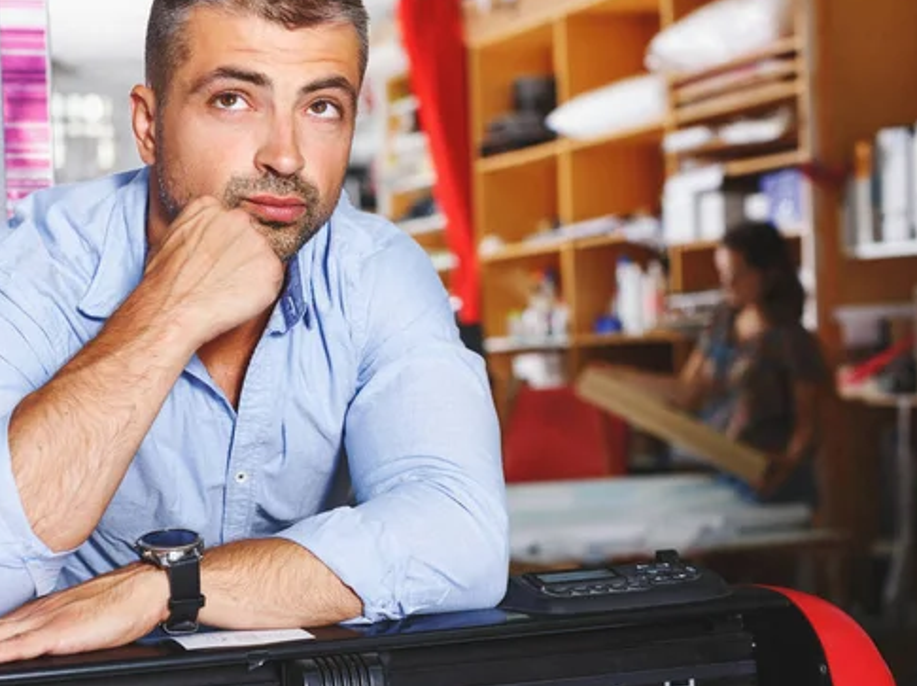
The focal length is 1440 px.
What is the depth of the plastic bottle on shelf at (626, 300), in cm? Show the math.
Endpoints: (628, 258), (628, 334)
Actual size ≈ 29.0 cm
Size in pixels = 334 - 258 = 76 px
Depth = focal length × actual size / size in pixels = 1440 × 29.0 / 76 = 549.5 cm
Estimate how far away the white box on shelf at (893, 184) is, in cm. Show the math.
Endpoints: (893, 127), (893, 242)
Actual size ≈ 32.1 cm
Size in pixels = 242 - 127 = 115 px
Depth = focal length × actual size / size in pixels = 1440 × 32.1 / 115 = 401.9 cm
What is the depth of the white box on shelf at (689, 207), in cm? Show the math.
Endpoints: (689, 168), (689, 243)
Actual size ≈ 25.4 cm
Size in pixels = 243 - 168 = 75 px
Depth = focal length × actual size / size in pixels = 1440 × 25.4 / 75 = 487.7 cm
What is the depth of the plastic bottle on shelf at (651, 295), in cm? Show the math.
Endpoints: (653, 259), (653, 329)
Actual size ≈ 26.0 cm
Size in pixels = 329 - 259 = 70 px
Depth = focal length × actual size / size in pixels = 1440 × 26.0 / 70 = 534.9 cm
